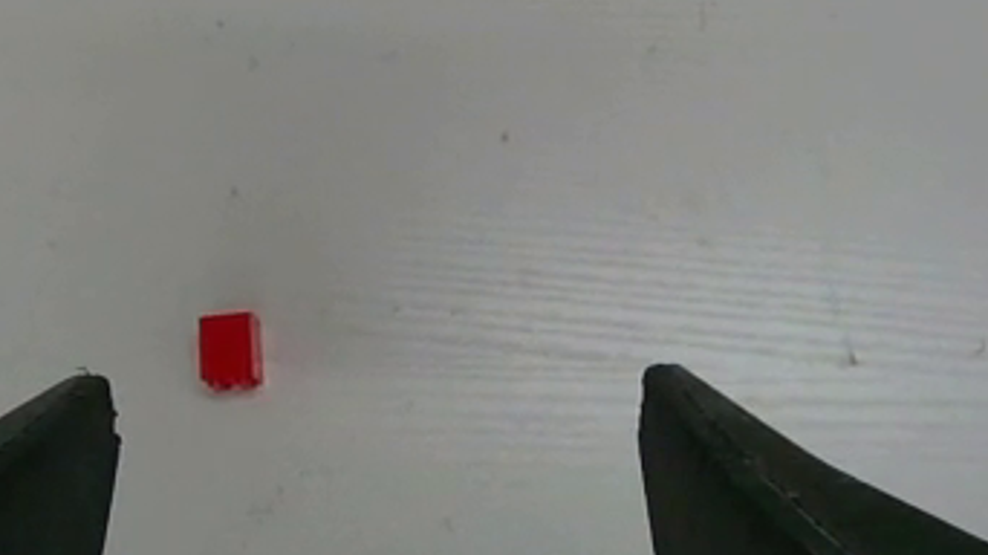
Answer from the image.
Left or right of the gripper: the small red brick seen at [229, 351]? Left.
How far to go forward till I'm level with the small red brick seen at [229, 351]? 112 millimeters.
